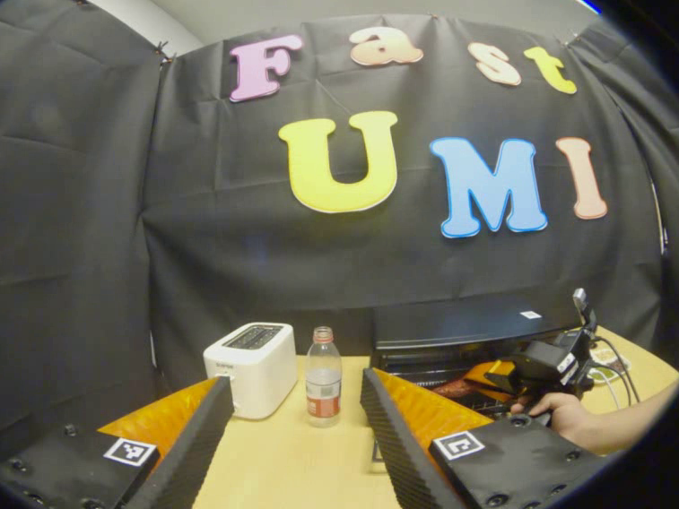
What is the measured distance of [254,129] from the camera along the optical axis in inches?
33.05

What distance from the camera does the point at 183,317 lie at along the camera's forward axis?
0.830 m

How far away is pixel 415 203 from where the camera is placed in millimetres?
782

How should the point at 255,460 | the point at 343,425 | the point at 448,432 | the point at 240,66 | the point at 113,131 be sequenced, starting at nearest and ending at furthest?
the point at 448,432
the point at 255,460
the point at 343,425
the point at 113,131
the point at 240,66

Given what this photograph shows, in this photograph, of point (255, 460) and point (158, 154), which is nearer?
point (255, 460)

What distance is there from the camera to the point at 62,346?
0.429 metres

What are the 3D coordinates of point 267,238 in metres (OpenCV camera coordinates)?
(-0.206, -0.052, 0.809)

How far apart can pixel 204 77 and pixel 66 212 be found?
855mm

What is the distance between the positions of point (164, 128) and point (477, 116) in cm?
112.5

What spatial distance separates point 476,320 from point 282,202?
614 millimetres

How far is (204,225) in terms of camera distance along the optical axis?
2.658ft

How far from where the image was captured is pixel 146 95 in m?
0.810

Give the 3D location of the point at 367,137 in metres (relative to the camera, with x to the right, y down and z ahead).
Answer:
(0.095, -0.392, 0.790)

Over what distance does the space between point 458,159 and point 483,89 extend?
391 mm

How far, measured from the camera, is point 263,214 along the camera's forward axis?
0.807m

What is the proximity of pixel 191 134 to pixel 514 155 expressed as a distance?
1118mm

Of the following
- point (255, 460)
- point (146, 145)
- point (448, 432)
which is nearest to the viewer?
point (448, 432)

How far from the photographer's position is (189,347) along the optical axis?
839mm

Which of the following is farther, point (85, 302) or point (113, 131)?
point (113, 131)

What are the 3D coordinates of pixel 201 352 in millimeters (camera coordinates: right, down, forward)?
(-455, 387, 840)

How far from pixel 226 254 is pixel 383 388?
78.5 cm

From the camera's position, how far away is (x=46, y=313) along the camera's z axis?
0.404 metres

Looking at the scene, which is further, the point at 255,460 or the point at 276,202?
the point at 276,202
